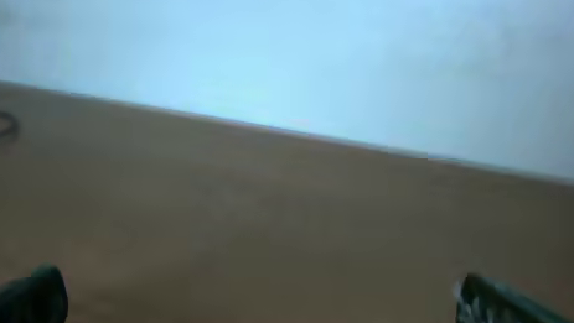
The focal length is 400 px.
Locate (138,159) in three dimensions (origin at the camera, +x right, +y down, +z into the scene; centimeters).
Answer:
(-19.8, -0.3, 52.5)

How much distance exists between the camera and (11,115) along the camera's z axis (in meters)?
0.608

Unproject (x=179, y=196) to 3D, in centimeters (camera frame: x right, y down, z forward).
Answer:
(-12.5, 4.0, 46.0)

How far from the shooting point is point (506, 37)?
0.513 meters

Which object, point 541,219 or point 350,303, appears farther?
point 541,219

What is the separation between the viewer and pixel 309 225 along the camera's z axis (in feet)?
1.432

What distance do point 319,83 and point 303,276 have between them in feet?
1.039

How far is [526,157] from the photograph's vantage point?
57.6 cm

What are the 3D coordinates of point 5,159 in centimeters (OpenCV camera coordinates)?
(-36.1, -0.3, 49.4)

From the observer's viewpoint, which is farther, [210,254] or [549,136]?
[549,136]

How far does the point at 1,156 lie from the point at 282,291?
41.1 centimetres

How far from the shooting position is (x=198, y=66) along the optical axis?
628mm

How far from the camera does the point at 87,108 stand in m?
0.657

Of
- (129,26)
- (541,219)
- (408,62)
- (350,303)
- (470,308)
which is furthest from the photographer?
(129,26)

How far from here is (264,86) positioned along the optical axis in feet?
2.026

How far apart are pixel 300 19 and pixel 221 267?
1.189 feet

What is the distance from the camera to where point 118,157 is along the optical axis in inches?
20.59

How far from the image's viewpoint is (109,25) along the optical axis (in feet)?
2.071

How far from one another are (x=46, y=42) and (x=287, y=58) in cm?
43.6

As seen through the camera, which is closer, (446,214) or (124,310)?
(124,310)

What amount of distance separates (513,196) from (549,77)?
0.158 meters

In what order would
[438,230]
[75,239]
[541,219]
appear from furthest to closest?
[541,219], [438,230], [75,239]

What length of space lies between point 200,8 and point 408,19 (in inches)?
11.73
